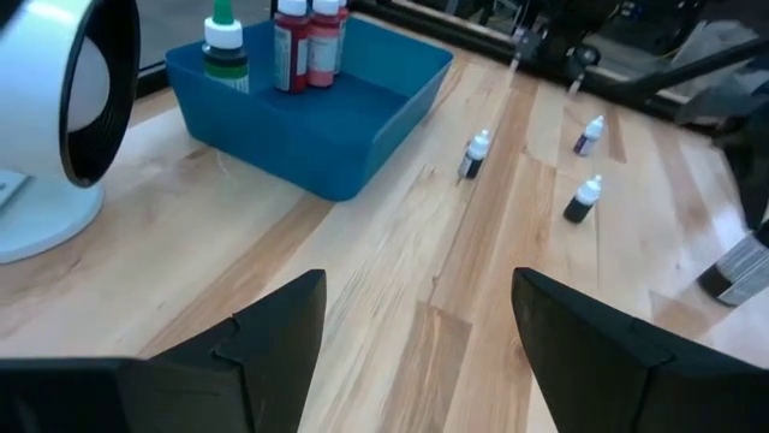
**Does a 3 in forward stroke of the gripper carry the fingertips past the blue tray at (x=319, y=136)? Yes or no?**
No.

**Which side is the tiny white-capped bottle at (x=476, y=152) on compared to the red bottle at (x=292, y=23) in the image, right or left?**
Right.

**The tiny white-capped bottle at (x=476, y=152) is the target. Which way does the blue tray at (x=319, y=136) have to move in the image to reach it, right or left?**
Right.

**Using the tiny white-capped bottle at (x=476, y=152) as the anchor, which vertical direction in the image is the red bottle at (x=292, y=23)? Answer up or down.**
Up.

**Which way does the blue tray at (x=319, y=136) have to go in the picture to reach the red bottle at (x=292, y=23)? Up or down?**
Up.

